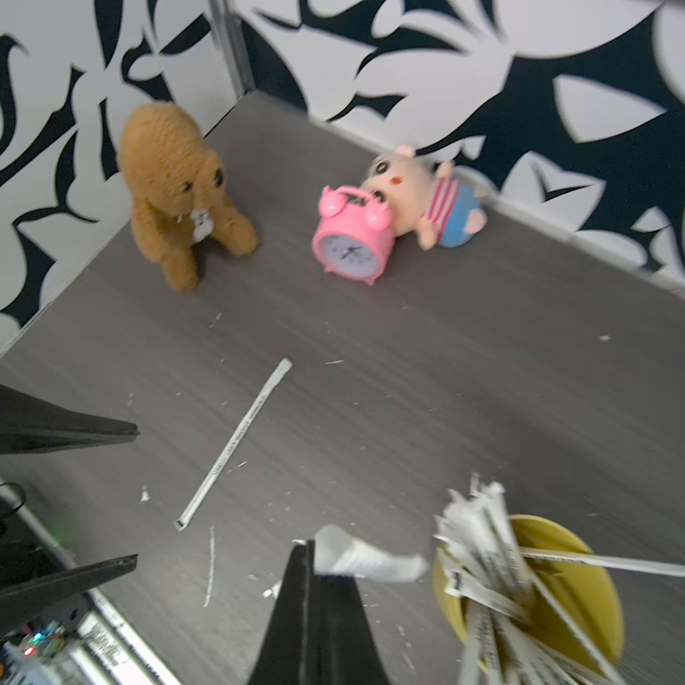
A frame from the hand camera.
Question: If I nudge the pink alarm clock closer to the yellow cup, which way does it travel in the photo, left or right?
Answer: right

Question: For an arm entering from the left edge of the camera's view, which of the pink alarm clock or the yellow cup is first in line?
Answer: the pink alarm clock

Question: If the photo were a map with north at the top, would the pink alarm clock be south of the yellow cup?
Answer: no

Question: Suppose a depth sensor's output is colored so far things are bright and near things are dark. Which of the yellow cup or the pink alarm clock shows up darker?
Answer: the yellow cup

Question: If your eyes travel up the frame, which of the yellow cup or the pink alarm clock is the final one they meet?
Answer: the pink alarm clock

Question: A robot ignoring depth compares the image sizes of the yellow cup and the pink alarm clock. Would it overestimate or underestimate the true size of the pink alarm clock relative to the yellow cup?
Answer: underestimate

